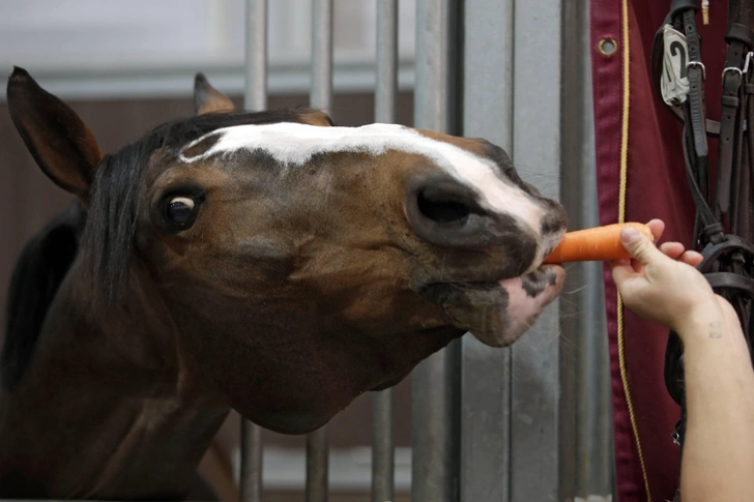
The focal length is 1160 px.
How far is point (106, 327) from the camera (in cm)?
149.0
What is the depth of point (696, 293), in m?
1.17
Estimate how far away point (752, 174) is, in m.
1.31
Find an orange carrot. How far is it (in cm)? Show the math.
Pixel: (593, 244)
Endpoints: (545, 258), (650, 231)
Apparent size = √((650 − 545)² + (258 − 231)²) = 108 px
Real size ≈ 11.5 cm
Distance from the camera = focal length × real size / apparent size = 1160 × 11.5 / 108 = 123.5 cm
